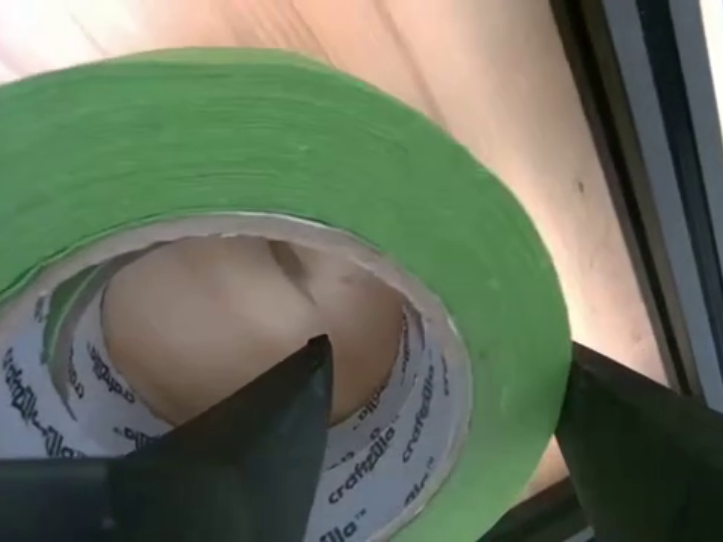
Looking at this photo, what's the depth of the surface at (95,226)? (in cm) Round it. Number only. 7
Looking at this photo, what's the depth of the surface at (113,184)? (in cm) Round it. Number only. 6
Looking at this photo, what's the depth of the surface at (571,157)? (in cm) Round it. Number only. 13
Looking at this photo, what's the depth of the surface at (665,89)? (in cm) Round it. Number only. 10
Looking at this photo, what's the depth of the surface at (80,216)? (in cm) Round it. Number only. 7
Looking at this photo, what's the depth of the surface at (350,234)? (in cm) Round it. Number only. 7
